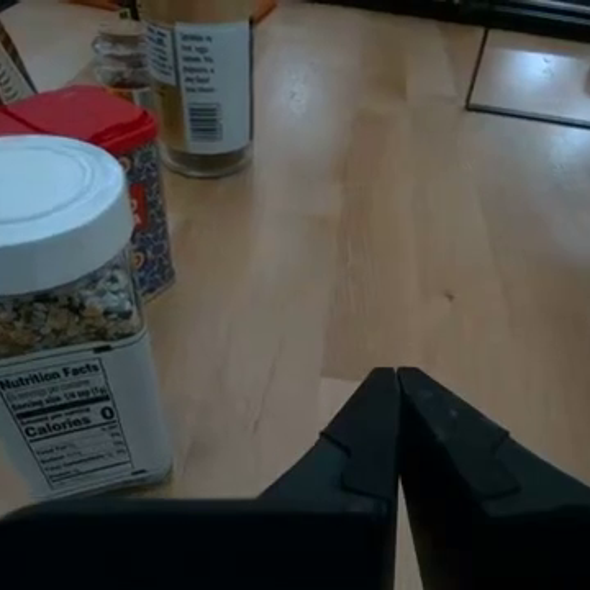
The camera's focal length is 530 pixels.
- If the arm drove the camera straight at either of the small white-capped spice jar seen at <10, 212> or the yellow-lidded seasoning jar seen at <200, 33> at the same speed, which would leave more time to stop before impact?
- the yellow-lidded seasoning jar
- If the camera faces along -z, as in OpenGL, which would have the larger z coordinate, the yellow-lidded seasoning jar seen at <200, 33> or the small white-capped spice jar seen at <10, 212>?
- the small white-capped spice jar
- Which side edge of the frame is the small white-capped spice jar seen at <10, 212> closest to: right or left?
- left
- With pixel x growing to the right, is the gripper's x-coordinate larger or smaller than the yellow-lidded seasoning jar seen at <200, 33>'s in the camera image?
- larger
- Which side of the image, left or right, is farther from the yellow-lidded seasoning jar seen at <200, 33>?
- right
